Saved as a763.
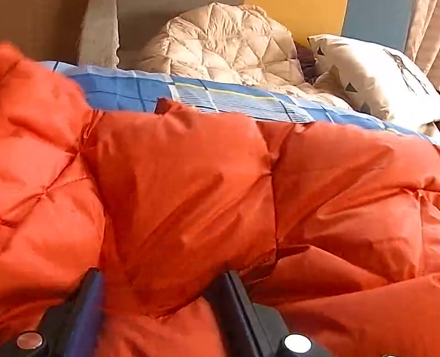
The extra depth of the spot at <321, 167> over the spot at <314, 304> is 3.4cm.
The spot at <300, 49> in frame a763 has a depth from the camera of 91.1cm.
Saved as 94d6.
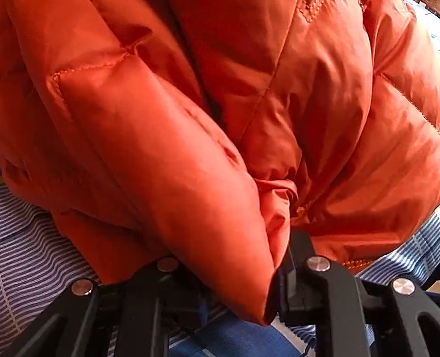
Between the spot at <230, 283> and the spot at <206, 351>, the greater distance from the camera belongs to the spot at <206, 351>.
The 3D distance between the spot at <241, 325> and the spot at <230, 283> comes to 9.9cm.
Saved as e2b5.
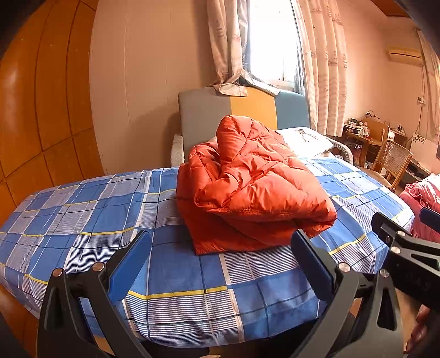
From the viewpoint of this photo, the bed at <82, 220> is 35.0cm away.
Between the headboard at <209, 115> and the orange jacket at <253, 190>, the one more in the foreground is the orange jacket.
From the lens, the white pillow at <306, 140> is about 98.7cm away.
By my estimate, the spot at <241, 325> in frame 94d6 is 14.8cm from the camera.
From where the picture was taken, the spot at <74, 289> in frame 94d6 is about 7.2cm away.
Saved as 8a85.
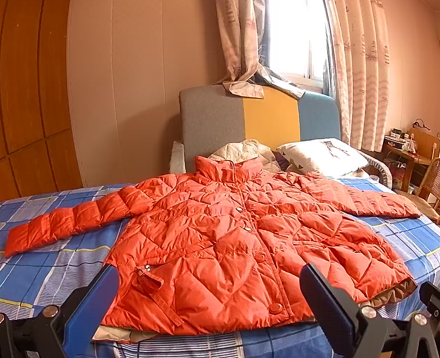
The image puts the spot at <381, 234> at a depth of 43.0cm.
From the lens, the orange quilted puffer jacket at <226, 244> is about 36.0cm away.
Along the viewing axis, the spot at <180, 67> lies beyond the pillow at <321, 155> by 38.4cm.
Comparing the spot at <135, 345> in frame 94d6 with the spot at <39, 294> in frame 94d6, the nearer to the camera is the spot at <135, 345> in frame 94d6.
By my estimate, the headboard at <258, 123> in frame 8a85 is 133.9cm from the camera.
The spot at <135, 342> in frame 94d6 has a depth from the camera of 5.5cm.
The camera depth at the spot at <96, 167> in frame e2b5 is 134.1cm.
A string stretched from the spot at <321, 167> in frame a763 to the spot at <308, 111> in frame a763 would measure 31.1cm.
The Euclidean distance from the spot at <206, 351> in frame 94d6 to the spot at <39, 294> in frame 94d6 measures 10.6cm.
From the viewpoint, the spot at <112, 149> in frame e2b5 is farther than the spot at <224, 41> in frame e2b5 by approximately 44.1cm.
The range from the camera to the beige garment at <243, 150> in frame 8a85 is 118.2cm.
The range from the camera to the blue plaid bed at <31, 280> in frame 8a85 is 27.6cm.
